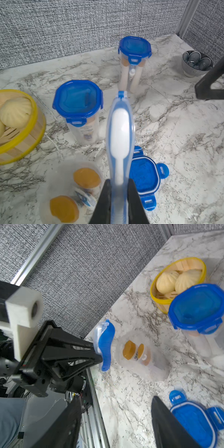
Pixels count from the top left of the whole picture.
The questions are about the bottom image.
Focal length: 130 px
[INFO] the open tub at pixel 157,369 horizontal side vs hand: right
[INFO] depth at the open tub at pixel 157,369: 29.3 cm
